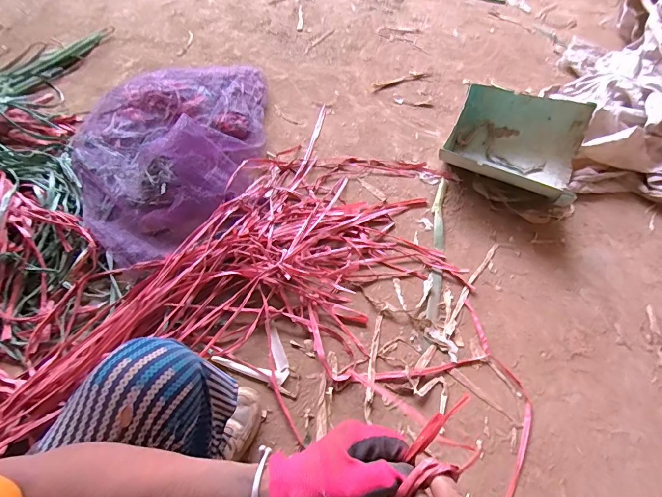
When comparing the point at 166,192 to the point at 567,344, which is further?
the point at 166,192

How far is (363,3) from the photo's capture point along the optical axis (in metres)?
1.53

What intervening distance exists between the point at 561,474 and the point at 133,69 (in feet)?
5.21

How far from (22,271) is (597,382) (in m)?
1.27

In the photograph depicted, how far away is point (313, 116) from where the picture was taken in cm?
117.3

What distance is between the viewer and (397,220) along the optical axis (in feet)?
3.23

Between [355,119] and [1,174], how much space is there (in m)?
0.96

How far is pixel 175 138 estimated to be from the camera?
0.93 meters

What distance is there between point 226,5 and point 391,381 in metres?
1.51

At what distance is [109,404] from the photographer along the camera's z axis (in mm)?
321

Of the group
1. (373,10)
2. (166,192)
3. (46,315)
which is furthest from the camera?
(373,10)

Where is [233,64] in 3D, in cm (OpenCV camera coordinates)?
(-33.5, -62.9, 126.3)

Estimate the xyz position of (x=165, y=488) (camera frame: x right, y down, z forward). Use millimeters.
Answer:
(-122, 178, 274)

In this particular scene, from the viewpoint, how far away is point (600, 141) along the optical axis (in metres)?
1.06

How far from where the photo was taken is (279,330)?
812mm

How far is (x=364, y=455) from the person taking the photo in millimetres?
304

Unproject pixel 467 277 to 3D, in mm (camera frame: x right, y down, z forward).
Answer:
(333, 71, 902)

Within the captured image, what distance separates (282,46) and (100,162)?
0.78 metres

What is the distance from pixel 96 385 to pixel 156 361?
0.05m

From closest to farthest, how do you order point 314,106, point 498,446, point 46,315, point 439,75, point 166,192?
point 498,446
point 46,315
point 166,192
point 314,106
point 439,75

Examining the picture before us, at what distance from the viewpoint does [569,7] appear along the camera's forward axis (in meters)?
1.61

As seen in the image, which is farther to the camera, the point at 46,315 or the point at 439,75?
the point at 439,75

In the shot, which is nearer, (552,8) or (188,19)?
(188,19)
